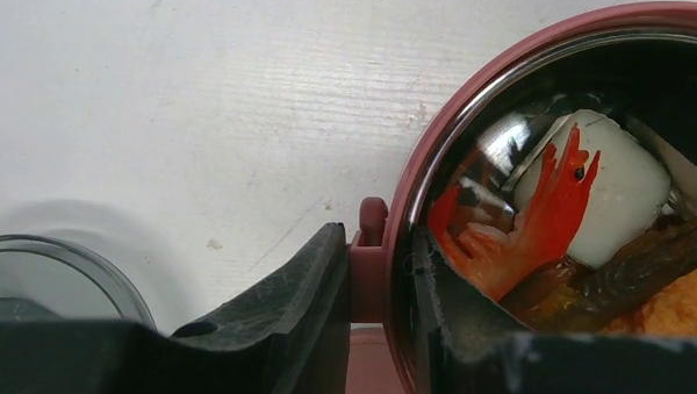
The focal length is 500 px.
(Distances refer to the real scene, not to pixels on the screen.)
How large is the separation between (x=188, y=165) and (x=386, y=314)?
0.20 m

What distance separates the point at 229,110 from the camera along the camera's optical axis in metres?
0.30

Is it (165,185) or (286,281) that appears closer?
(286,281)

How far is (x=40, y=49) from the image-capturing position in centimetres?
30.8

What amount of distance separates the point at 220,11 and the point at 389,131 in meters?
0.12

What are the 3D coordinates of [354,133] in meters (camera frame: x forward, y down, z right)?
(0.290, -0.037, 0.004)

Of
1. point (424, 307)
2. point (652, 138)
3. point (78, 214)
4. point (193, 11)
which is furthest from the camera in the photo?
point (78, 214)

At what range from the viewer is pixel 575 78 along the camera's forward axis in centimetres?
15.3

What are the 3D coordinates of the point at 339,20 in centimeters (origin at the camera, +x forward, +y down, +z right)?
(28.4, -10.0, -0.4)

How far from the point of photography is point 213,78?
29.7 centimetres

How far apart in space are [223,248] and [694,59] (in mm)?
254

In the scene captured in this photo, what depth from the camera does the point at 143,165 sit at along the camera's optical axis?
30.8 cm

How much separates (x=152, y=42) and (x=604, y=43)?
252 mm

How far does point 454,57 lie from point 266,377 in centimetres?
25.6

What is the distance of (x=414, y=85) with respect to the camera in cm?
28.3

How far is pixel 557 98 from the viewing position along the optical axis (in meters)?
0.16

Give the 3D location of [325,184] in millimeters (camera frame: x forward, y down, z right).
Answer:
(296, -8, -12)

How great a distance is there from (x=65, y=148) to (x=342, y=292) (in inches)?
10.65

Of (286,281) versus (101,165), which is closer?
(286,281)

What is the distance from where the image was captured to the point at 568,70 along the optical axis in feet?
0.48

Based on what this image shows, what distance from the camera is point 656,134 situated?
144mm

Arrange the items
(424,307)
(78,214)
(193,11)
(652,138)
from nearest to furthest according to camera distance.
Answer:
(424,307)
(652,138)
(193,11)
(78,214)

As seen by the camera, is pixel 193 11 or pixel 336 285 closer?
pixel 336 285
